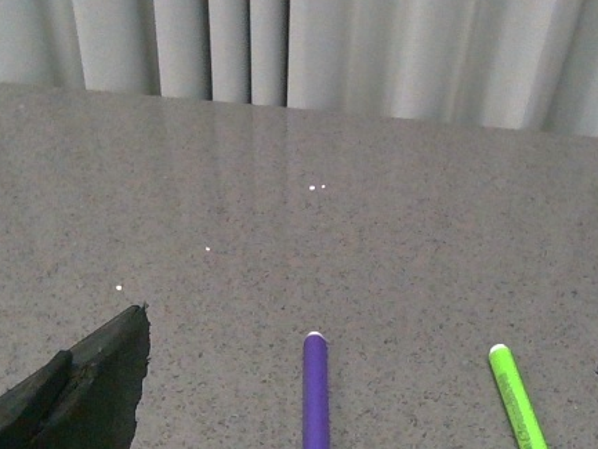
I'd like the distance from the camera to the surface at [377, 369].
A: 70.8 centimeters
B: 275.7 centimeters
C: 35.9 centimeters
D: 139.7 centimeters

C

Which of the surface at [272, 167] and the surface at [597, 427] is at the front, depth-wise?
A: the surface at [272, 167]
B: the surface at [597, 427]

B

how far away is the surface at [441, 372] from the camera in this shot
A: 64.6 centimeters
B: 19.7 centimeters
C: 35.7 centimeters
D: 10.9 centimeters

C

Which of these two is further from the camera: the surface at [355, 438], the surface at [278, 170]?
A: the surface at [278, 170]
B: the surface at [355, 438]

A

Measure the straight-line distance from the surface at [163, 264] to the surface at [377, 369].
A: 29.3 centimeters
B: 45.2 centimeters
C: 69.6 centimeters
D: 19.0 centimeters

D

